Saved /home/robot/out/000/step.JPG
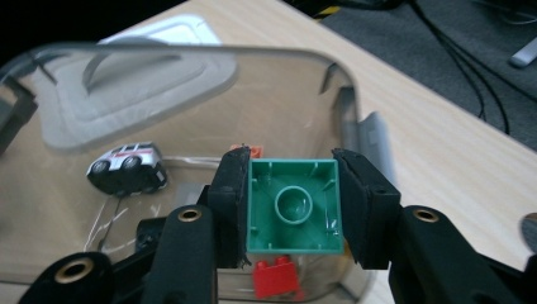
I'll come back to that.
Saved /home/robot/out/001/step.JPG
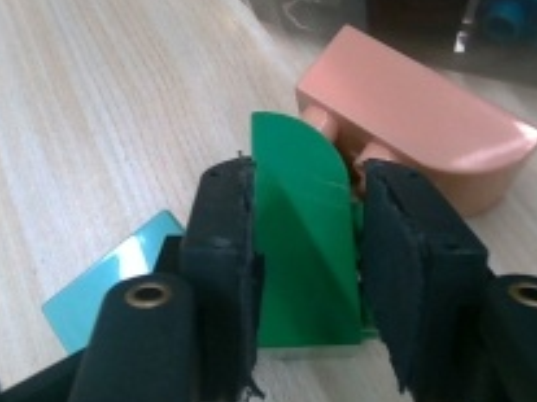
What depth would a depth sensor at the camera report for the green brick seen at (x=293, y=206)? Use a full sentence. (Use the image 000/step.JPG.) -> The z-distance from the camera to the green brick seen at (x=293, y=206) is 3.7 inches.
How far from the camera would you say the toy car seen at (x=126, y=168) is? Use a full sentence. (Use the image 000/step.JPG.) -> The estimated depth of the toy car seen at (x=126, y=168) from the camera is 9.3 inches.
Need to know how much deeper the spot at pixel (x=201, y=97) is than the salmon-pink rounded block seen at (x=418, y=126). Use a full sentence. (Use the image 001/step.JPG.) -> The distance from the camera to the spot at pixel (x=201, y=97) exceeds that to the salmon-pink rounded block seen at (x=418, y=126) by 1.8 inches.
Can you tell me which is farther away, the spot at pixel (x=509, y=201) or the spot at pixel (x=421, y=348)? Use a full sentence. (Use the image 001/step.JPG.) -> As for the spot at pixel (x=509, y=201) and the spot at pixel (x=421, y=348), the farther away is the spot at pixel (x=509, y=201).
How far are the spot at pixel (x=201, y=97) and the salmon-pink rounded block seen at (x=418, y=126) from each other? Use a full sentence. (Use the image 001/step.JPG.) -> Going straight from the spot at pixel (x=201, y=97) to the salmon-pink rounded block seen at (x=418, y=126) covers 2.7 inches.
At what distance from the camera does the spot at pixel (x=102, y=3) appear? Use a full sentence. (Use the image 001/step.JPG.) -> The distance between the camera and the spot at pixel (x=102, y=3) comes out to 7.0 inches.
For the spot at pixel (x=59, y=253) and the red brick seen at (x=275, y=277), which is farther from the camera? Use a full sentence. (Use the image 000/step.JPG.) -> Between the spot at pixel (x=59, y=253) and the red brick seen at (x=275, y=277), the more distant from the lens is the spot at pixel (x=59, y=253).
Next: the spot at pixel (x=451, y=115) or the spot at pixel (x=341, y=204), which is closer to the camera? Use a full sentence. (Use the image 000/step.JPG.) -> In the comparison between the spot at pixel (x=451, y=115) and the spot at pixel (x=341, y=204), the closer to the camera is the spot at pixel (x=341, y=204).
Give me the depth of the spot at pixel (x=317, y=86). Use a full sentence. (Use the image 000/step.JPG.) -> The camera sees the spot at pixel (x=317, y=86) at a depth of 7.7 inches.
